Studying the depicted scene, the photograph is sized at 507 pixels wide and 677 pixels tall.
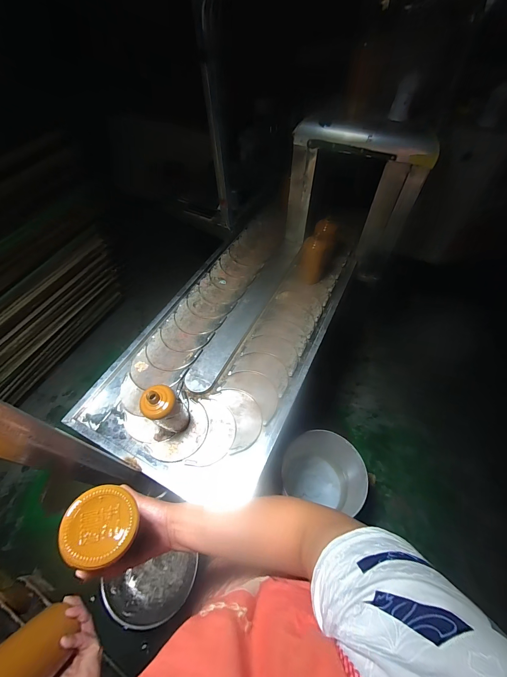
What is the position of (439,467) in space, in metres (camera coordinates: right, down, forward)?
(0.897, 0.622, 1.380)

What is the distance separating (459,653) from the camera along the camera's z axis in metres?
0.142

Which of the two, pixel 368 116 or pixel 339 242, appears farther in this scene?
pixel 339 242

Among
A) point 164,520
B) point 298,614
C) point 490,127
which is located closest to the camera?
point 298,614

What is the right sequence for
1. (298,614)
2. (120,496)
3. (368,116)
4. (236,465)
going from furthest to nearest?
(368,116), (236,465), (120,496), (298,614)

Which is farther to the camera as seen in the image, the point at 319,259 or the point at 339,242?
the point at 339,242

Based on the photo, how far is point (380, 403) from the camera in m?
1.529

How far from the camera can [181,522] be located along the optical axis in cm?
42.0

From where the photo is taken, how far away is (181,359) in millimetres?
903

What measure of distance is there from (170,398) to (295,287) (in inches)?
24.30

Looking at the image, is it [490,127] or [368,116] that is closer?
[368,116]

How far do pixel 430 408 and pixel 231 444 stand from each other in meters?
1.219

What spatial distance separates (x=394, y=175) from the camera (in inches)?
34.20

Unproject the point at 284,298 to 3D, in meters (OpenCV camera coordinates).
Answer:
(0.113, -0.146, 1.031)

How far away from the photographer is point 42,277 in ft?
4.610

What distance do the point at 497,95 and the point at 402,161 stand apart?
1.366 ft

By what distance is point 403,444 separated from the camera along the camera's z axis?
4.819ft

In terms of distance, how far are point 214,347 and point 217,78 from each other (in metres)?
0.884

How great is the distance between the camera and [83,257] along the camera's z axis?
1.539 m

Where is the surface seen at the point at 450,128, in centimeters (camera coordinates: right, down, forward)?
(70.2, -74.8, 101.9)

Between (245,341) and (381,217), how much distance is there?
2.094 feet

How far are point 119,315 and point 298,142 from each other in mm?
1486

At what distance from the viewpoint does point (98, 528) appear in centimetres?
31.0
